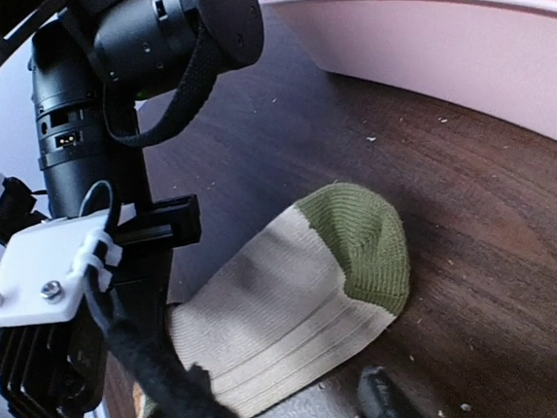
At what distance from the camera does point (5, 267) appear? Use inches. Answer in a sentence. The camera is separated from point (5, 267) by 3.4in.
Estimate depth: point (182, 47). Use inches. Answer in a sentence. Along the camera's viewing axis, point (182, 47) is 4.1in out.
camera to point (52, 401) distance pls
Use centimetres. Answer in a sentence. Point (52, 401) lies at roughly 6.2cm from the camera.
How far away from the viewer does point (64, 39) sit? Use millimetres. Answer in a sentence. The camera sees point (64, 39) at a depth of 119mm.
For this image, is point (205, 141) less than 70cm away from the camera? Yes
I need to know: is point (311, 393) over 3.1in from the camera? Yes
